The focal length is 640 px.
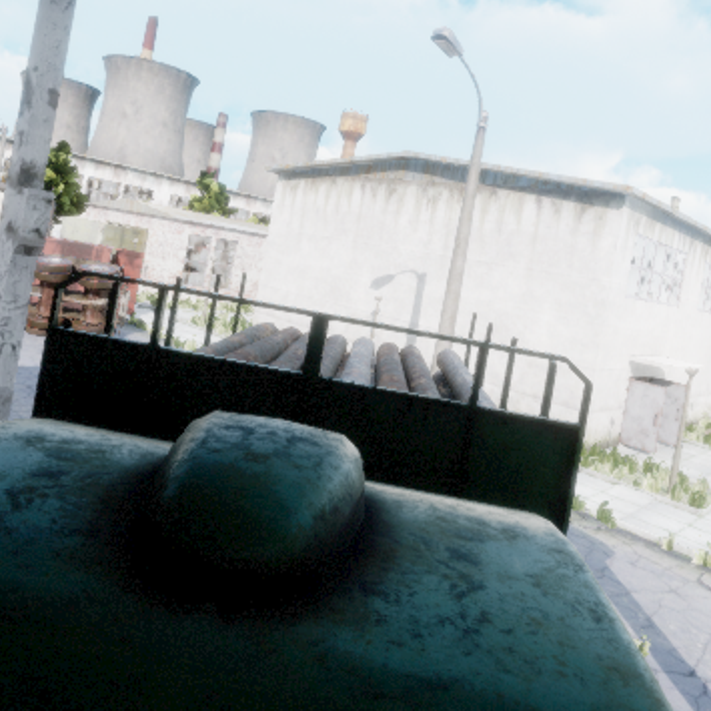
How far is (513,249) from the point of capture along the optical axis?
2131 centimetres

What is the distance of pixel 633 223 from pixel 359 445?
1851cm

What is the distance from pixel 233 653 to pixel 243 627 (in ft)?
0.32

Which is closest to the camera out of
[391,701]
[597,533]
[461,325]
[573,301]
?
[391,701]

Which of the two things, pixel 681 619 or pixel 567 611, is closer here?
pixel 567 611

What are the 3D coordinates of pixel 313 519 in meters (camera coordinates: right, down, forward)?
(-0.14, 0.51, 2.21)

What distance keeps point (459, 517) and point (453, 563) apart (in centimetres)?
45

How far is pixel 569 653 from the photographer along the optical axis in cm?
210

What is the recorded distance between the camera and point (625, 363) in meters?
21.4

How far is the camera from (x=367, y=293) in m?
25.7

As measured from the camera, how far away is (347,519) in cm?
243

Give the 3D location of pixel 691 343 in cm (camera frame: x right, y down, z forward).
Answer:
(1380, -70, 2647)

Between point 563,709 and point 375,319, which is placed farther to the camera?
point 375,319

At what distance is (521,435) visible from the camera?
12.9 ft

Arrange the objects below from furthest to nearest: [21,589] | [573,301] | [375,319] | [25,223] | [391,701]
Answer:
[375,319]
[573,301]
[25,223]
[21,589]
[391,701]

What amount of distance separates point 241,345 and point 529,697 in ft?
19.4

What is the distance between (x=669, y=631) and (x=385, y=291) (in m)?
16.5

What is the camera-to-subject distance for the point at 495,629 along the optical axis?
84.6 inches

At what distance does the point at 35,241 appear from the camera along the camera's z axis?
7.54 m

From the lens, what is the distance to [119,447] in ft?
9.94

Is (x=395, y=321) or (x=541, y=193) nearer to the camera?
(x=541, y=193)

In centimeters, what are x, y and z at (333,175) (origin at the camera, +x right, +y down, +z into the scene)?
(-94, -798, 2701)

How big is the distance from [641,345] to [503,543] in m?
21.6
